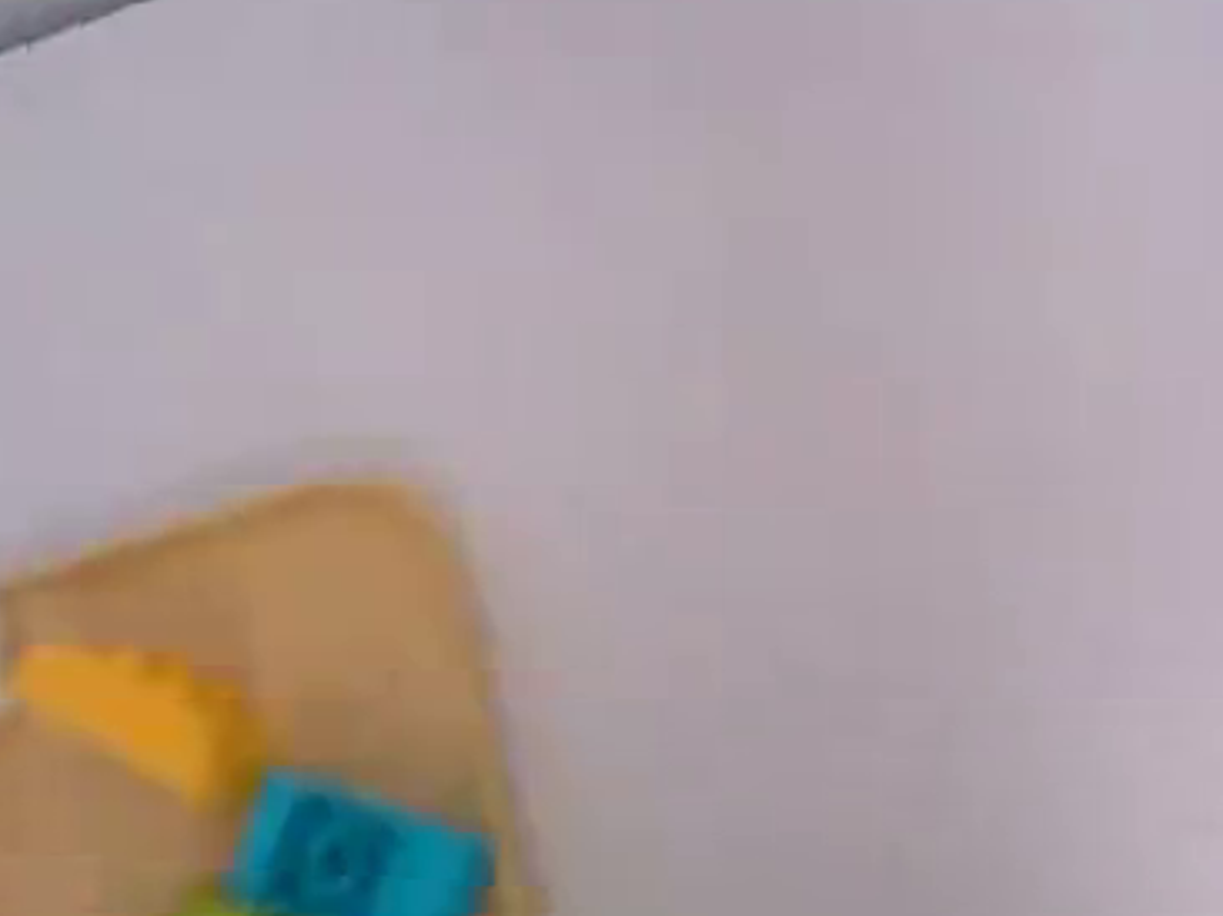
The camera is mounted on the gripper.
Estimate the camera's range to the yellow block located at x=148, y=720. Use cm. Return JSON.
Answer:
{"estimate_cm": 31.3}
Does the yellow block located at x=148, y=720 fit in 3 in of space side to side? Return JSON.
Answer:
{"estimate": true}
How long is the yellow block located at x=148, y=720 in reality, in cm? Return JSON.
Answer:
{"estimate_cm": 6.1}
